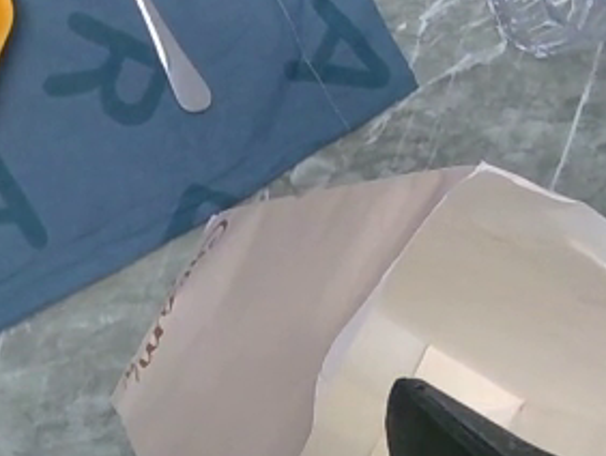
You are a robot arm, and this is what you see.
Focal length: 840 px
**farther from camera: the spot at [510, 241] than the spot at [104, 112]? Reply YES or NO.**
NO.

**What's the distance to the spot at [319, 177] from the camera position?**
Approximately 18.2 in.

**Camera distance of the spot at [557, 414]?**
Approximately 17.2 in.

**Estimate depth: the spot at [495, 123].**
Approximately 19.7 in.

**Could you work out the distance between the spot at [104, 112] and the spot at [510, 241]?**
Approximately 10.2 in.

